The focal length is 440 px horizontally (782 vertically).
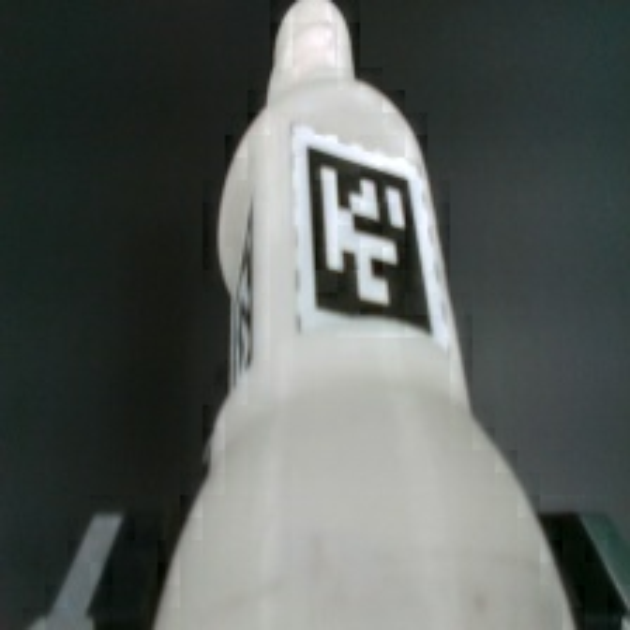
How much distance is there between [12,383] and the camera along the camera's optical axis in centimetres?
17.0

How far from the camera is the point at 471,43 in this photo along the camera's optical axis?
0.763ft

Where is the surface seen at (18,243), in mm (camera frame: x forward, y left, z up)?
(180, 122, 15)

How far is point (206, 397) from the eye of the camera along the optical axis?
0.179m

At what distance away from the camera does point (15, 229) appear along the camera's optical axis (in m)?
0.181

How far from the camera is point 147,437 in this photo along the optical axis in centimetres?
17.4

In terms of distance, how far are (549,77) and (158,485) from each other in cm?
22.2

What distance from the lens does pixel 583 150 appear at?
0.230m

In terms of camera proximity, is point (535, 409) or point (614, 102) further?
point (614, 102)

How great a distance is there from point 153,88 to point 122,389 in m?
0.078

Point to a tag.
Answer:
[367, 240]

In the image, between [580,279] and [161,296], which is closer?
[161,296]

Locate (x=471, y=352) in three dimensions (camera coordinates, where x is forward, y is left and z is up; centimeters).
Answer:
(20.1, -6.8, -1.1)

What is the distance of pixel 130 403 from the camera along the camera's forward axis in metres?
0.175

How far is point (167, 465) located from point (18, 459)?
5.4cm

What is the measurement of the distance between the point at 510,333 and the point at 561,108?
8.1 cm

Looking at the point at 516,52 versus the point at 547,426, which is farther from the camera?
the point at 516,52

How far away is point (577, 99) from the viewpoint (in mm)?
236
